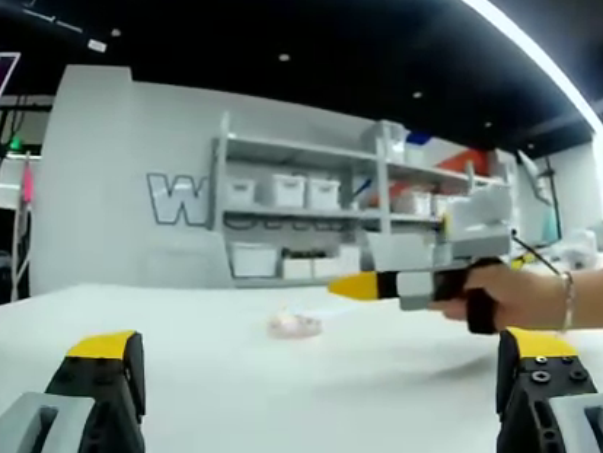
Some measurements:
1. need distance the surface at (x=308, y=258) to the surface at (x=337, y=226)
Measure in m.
0.66 m
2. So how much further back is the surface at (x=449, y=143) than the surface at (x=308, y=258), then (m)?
1.54 m
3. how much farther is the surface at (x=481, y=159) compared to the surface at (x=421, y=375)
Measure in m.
4.40 m
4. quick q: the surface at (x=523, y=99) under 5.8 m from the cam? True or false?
true
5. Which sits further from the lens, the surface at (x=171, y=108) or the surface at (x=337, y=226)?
the surface at (x=337, y=226)
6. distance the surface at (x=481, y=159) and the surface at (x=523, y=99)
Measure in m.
1.62 m
